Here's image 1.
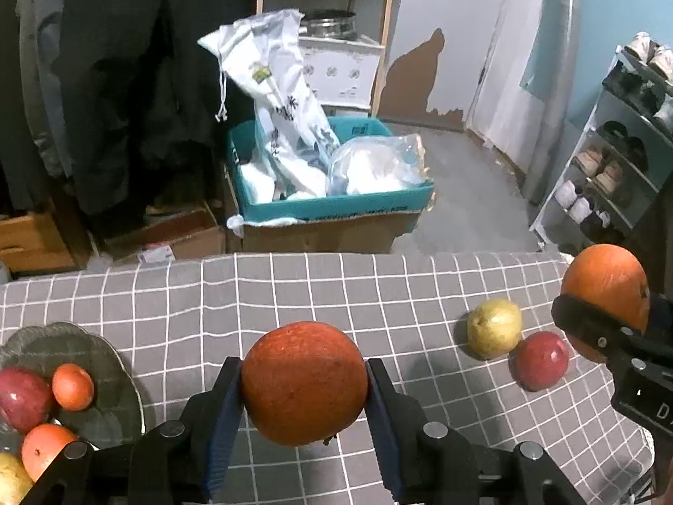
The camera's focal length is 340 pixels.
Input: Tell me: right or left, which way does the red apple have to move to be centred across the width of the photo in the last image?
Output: Left.
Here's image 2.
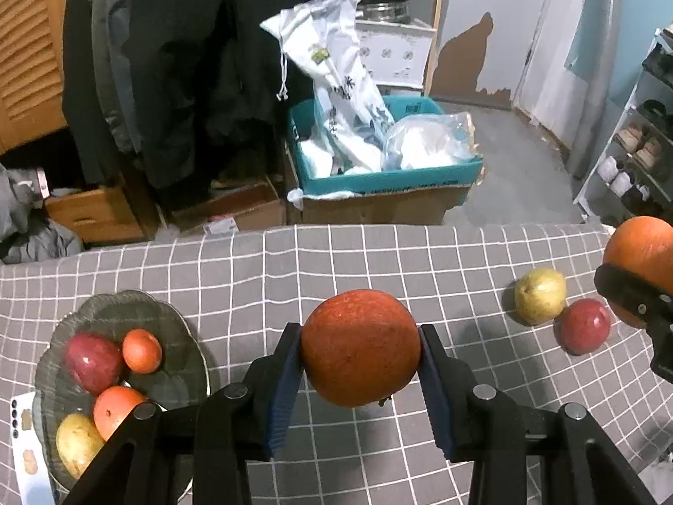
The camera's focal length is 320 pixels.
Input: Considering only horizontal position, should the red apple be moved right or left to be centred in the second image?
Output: Left.
